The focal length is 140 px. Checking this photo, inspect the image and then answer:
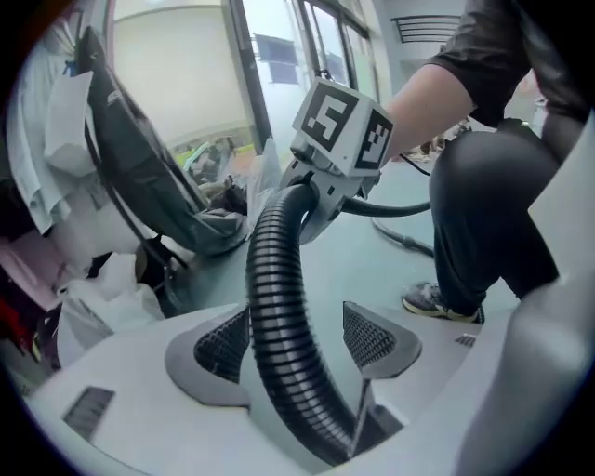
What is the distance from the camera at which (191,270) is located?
681 millimetres

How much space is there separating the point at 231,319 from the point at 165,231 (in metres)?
0.599

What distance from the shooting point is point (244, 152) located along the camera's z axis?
1.065 meters

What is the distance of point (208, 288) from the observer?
57.1 cm

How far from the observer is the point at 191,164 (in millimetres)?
893

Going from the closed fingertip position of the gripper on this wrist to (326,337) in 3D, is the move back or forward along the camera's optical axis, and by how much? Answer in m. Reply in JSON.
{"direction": "forward", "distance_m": 0.258}

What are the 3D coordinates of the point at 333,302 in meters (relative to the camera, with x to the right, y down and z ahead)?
(0.126, 0.232, 0.456)

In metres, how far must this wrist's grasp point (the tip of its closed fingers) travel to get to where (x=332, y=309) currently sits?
0.397

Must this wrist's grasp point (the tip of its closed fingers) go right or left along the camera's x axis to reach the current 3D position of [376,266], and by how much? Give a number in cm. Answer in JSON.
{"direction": "right", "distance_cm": 31.8}

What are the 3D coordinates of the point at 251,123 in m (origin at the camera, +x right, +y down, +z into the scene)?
(-0.357, -0.888, 0.899)

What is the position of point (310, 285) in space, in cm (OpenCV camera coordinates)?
(5.0, 19.2, 52.3)

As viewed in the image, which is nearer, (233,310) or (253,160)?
(233,310)

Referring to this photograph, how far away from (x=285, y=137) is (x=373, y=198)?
3.156 feet

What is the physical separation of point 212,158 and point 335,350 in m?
1.407

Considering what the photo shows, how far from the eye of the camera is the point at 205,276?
63.2 centimetres

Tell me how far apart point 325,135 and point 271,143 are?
0.719 m

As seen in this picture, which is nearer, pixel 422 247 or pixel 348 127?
pixel 348 127

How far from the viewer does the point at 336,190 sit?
15.0 centimetres

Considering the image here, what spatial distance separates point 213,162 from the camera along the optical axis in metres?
0.982

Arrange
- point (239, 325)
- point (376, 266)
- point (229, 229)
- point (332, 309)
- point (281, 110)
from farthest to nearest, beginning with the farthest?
point (281, 110), point (229, 229), point (376, 266), point (332, 309), point (239, 325)

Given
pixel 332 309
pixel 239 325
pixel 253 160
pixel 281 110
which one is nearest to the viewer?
pixel 239 325

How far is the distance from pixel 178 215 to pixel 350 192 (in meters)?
0.570

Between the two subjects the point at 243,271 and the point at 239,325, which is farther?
the point at 243,271

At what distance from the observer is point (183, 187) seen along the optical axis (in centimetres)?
41.6

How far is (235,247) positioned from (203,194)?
336mm

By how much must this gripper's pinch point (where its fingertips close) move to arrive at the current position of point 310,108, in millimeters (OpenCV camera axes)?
(6, -180, 0)

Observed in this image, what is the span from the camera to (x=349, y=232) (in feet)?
2.326
